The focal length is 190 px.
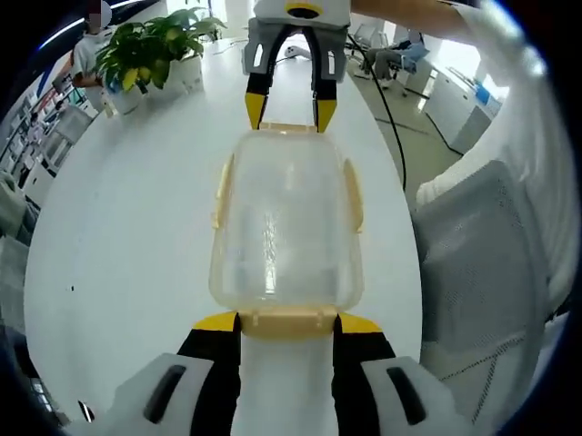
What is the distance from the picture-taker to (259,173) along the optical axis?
21.0 centimetres

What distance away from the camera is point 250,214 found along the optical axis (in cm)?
18.9

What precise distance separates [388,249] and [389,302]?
0.223 ft

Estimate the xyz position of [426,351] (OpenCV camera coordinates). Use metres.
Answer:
(0.192, 0.177, 0.170)

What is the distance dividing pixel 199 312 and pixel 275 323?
0.13m

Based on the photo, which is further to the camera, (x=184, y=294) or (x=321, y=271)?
(x=184, y=294)

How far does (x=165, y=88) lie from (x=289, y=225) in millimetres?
569

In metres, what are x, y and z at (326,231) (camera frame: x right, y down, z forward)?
(0.037, 0.007, 0.185)

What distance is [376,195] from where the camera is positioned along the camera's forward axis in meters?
0.26

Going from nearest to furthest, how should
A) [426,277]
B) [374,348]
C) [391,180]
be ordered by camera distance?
1. [374,348]
2. [426,277]
3. [391,180]

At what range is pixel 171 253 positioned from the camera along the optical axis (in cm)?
21.6

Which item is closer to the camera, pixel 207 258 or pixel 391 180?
pixel 207 258

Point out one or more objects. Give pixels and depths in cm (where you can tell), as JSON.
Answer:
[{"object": "potted plant", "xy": [150, 50]}, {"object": "grey mesh chair", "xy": [482, 263]}, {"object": "clear plastic container", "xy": [286, 218]}, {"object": "black cable", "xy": [392, 120]}, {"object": "white table", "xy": [136, 200], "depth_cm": 25.2}]

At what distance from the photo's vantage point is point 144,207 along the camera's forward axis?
0.808 ft

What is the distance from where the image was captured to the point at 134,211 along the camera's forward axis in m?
0.24

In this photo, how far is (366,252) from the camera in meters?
0.22

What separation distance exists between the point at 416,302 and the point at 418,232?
103 millimetres

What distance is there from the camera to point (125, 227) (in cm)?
23.0
